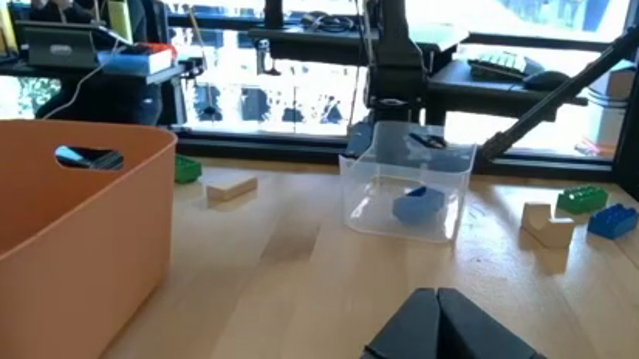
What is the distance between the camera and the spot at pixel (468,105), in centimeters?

116.2 cm

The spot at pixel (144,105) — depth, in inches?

92.1 in

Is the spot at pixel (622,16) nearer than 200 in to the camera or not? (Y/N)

Y

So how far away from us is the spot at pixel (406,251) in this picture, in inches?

20.9 in

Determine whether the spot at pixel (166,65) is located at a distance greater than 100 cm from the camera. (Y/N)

Y

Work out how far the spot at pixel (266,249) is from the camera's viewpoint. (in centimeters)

53.6 cm

